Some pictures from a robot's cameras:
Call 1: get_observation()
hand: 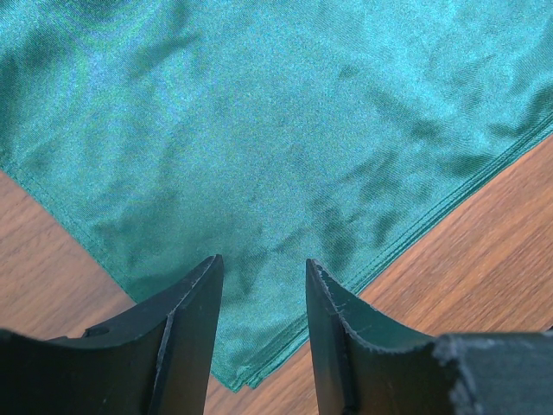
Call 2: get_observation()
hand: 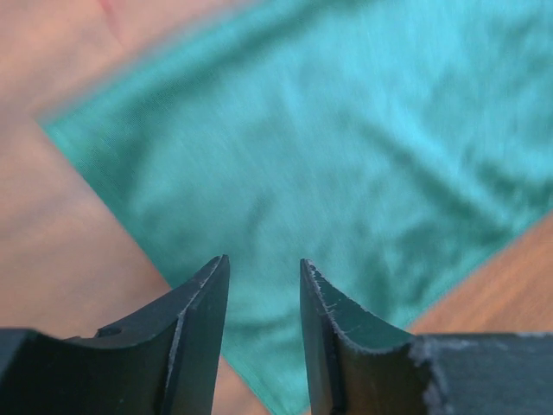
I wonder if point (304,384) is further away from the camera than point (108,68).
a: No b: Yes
b: Yes
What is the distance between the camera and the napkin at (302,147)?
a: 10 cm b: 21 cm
b: 21 cm
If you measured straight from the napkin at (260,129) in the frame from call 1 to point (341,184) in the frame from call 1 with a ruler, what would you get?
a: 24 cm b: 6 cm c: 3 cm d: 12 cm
b: 6 cm
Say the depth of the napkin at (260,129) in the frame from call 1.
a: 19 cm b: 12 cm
a: 19 cm
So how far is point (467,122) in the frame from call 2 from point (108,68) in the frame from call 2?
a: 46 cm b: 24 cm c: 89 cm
b: 24 cm
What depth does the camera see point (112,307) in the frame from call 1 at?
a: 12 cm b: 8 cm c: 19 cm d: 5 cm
c: 19 cm
